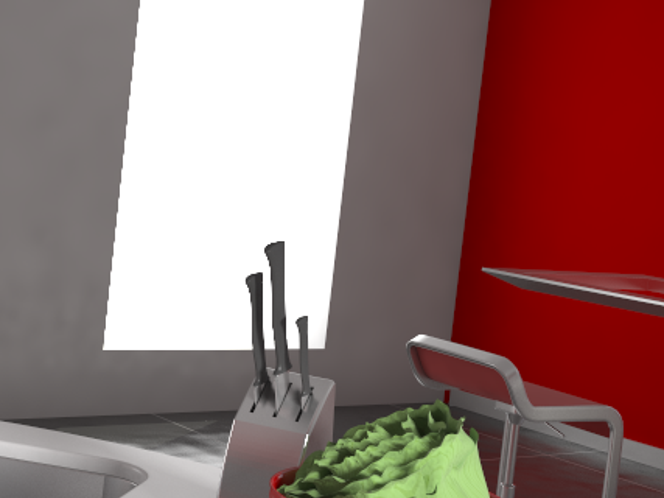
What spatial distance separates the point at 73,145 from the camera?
5.96 m

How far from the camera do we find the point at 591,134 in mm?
6919

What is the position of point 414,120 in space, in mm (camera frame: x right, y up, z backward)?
(430, 673, -7229)

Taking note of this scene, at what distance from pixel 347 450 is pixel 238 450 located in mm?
206

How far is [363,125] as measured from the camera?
7.01m

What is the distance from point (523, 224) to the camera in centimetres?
724

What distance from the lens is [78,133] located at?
596 centimetres

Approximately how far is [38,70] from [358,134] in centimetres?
184

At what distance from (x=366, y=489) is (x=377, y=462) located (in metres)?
0.03

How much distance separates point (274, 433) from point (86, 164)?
468cm

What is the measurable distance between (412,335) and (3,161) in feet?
8.53

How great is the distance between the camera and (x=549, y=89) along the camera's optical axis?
281 inches

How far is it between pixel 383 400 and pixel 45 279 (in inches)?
85.0

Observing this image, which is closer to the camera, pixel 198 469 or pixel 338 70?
pixel 198 469

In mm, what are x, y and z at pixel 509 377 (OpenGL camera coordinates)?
(426, -308, -3346)

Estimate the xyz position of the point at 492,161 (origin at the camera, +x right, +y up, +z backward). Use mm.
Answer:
(858, 473, -7428)

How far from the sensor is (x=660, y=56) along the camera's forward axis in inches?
261

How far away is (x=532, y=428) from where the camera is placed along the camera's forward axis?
7119 mm

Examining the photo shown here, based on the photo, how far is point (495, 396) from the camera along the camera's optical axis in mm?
3473
